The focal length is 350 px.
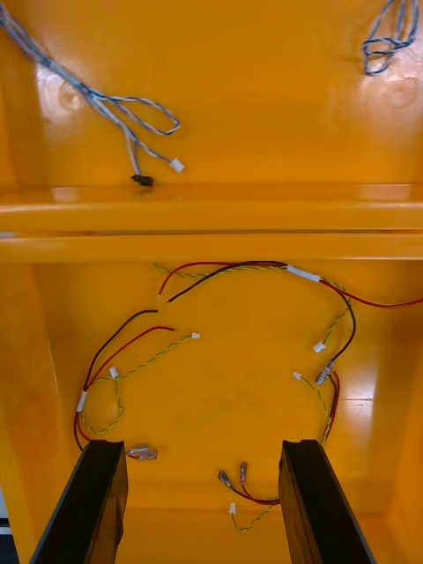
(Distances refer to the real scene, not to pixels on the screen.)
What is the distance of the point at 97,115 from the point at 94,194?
5.8cm

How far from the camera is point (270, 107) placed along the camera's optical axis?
219mm

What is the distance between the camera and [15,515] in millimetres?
257

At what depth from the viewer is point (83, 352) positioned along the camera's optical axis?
28.2 cm

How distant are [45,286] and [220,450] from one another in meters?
0.207

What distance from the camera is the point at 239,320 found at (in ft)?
0.884

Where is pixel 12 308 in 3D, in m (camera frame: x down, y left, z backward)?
(0.019, 0.131, -0.237)

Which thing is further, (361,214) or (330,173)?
(330,173)

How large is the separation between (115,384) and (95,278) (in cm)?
9.3

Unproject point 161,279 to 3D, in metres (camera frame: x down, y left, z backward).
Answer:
(-0.001, 0.032, -0.260)

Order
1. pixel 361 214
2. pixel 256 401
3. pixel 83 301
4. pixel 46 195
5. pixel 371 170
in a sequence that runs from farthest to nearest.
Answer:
pixel 256 401
pixel 83 301
pixel 371 170
pixel 46 195
pixel 361 214

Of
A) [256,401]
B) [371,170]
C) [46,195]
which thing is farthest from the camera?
[256,401]

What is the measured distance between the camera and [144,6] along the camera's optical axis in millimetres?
203

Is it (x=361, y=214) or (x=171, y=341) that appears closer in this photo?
(x=361, y=214)

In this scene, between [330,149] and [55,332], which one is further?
[55,332]

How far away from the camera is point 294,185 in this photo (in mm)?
231

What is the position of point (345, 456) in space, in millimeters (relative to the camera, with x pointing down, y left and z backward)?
(159, -128, -312)

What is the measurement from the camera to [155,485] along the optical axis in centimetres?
32.9

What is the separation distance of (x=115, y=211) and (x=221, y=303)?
0.378 ft

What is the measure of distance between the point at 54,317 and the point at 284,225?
19.3cm

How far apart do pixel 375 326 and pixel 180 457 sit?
206 mm

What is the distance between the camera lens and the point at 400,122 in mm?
221

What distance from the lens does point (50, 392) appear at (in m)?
0.291
